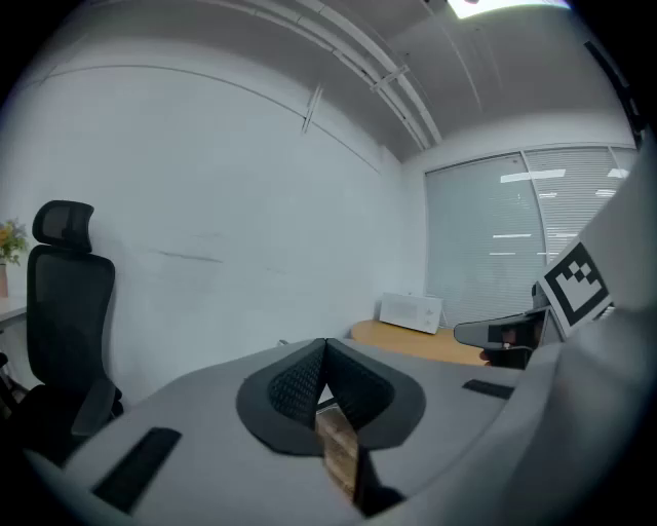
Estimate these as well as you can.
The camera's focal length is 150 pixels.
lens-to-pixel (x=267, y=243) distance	69.3 cm.
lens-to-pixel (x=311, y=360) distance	8.8 cm.
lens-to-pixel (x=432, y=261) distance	129.9 cm.
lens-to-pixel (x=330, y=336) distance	94.0 cm.
